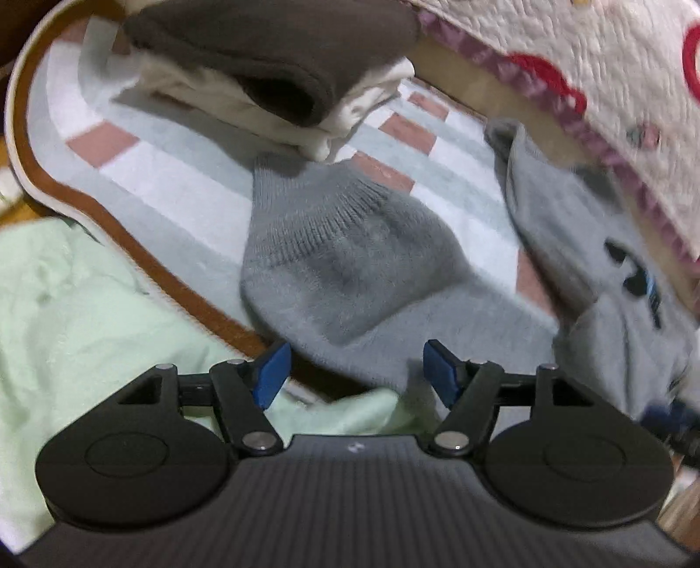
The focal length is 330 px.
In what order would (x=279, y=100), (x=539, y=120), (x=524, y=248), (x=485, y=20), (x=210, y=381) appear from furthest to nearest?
1. (x=539, y=120)
2. (x=485, y=20)
3. (x=524, y=248)
4. (x=279, y=100)
5. (x=210, y=381)

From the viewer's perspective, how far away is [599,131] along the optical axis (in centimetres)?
44.7

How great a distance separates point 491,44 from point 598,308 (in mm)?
481

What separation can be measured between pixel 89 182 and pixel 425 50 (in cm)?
57.4

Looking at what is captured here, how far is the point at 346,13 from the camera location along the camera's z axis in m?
0.265

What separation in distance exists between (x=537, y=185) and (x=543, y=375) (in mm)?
400

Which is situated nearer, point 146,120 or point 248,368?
point 248,368

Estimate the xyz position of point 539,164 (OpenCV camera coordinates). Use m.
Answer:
(0.278, -0.161, 0.417)

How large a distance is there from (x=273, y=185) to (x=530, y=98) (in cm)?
50.3

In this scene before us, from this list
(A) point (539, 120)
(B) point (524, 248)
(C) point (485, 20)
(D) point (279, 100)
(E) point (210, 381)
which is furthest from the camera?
(A) point (539, 120)

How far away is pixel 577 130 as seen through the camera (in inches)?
18.52

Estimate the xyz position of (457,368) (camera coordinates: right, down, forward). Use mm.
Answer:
(37, 35, 110)

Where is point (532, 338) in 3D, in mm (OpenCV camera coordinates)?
(161, 60, 260)

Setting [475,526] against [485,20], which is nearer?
[475,526]

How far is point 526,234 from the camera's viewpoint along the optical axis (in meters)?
0.350

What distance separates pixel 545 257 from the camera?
0.322 meters

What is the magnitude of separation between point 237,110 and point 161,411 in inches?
11.27

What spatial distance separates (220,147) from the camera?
28.2 cm

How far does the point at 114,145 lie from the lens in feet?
0.793

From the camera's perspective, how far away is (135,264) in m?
0.185

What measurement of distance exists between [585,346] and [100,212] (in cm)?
40.4

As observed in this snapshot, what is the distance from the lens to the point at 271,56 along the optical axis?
21.4 cm
